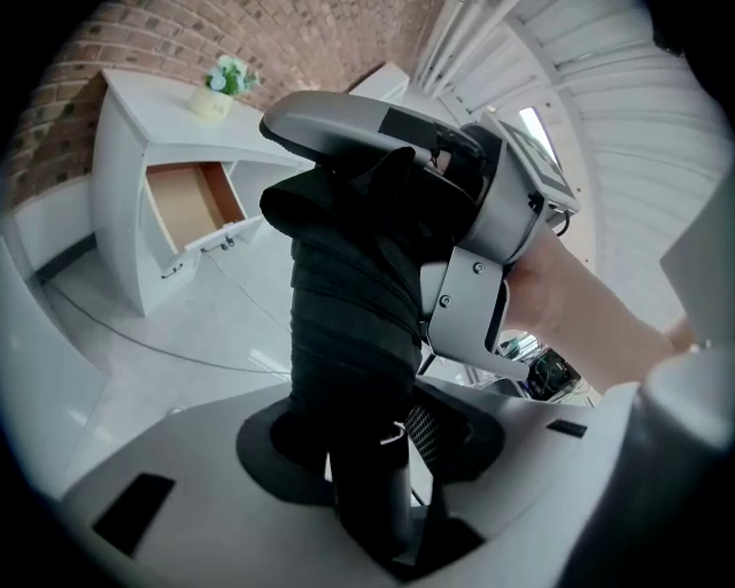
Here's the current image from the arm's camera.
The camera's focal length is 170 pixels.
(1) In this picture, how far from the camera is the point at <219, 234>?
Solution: That's 34.5 centimetres.
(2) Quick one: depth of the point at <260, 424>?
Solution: 5.2 centimetres from the camera.
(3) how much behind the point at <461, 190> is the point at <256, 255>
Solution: Depth difference is 103.0 centimetres.
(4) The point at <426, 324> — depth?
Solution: 8.2 centimetres from the camera.
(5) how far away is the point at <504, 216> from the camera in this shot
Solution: 6.3 centimetres or so.
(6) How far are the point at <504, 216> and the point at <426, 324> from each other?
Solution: Approximately 6.3 centimetres.
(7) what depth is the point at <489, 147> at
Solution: 6.2 centimetres from the camera.
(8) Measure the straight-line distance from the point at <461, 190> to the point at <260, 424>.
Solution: I'd say 13.1 centimetres.
